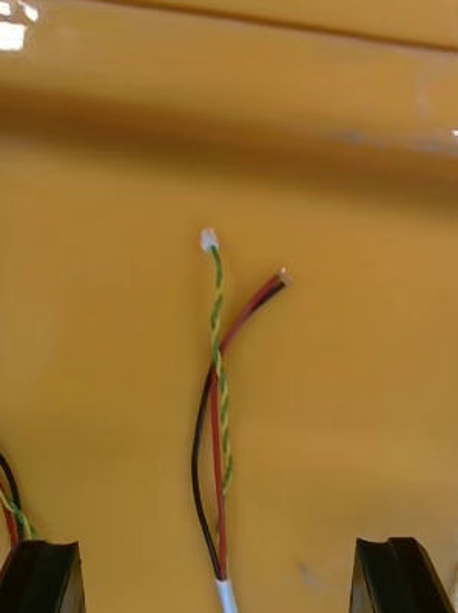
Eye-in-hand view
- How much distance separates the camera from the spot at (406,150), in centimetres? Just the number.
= 10.6
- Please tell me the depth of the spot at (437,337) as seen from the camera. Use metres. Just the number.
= 0.176
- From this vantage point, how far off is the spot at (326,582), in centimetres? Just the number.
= 19.7
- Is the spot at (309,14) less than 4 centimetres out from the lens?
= Nope.
